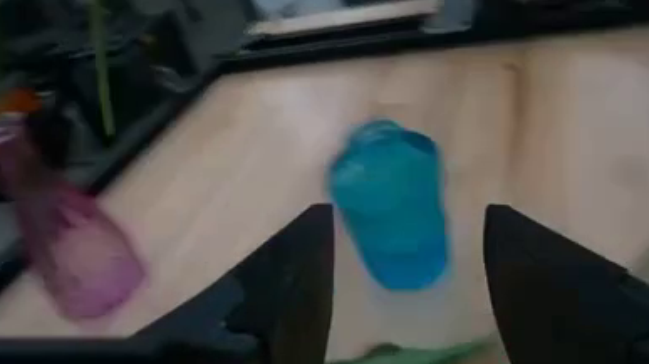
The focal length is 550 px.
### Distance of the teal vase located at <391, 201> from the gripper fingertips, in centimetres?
19.1 cm.

